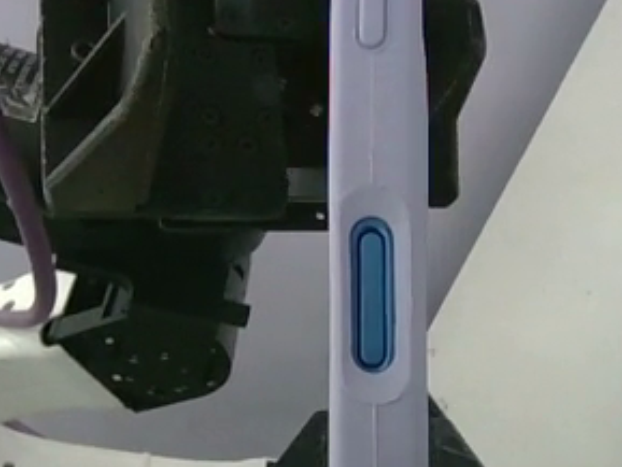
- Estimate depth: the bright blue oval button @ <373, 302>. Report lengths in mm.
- Maybe 100 mm.
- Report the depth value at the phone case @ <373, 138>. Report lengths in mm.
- Estimated at 104 mm.
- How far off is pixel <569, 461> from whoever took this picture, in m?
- 0.508 m from the camera.
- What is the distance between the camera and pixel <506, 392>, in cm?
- Roughly 61.0 cm.
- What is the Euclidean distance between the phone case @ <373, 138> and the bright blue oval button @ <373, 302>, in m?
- Roughly 0.020 m.
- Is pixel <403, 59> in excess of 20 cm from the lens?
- No.
